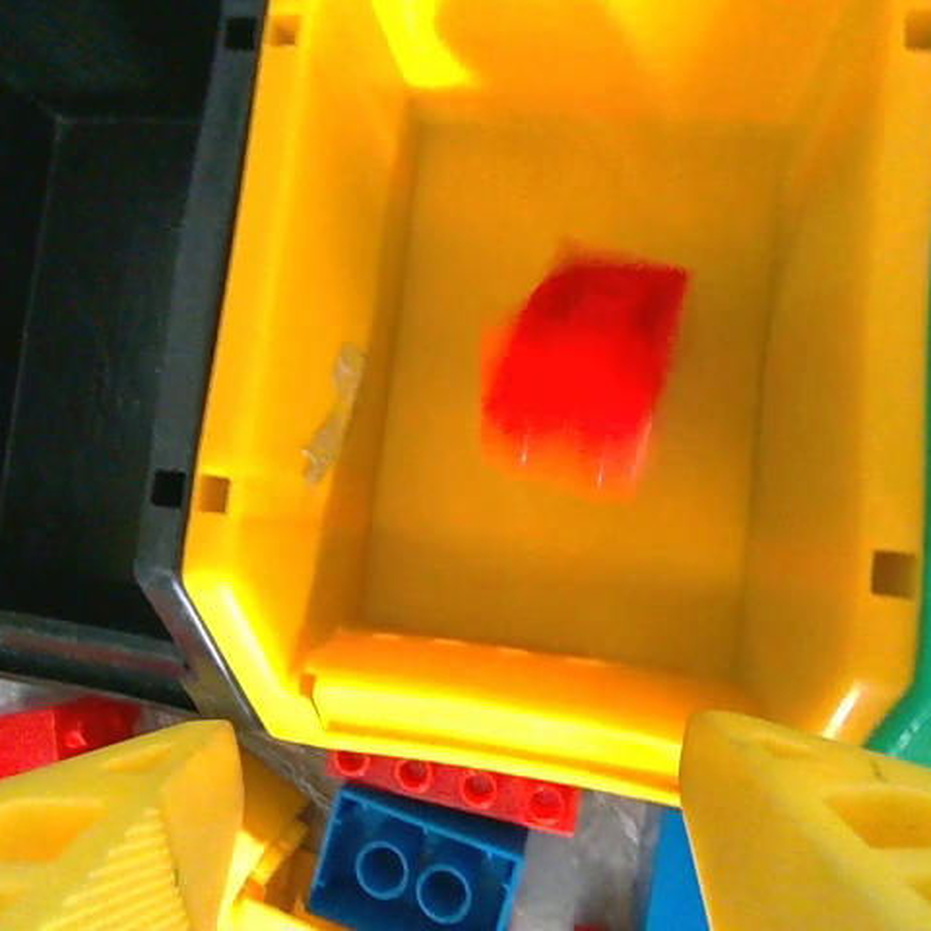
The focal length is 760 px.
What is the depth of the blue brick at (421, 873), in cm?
18.2
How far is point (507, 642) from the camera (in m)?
0.20
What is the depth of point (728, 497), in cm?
19.2
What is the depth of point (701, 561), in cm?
19.2
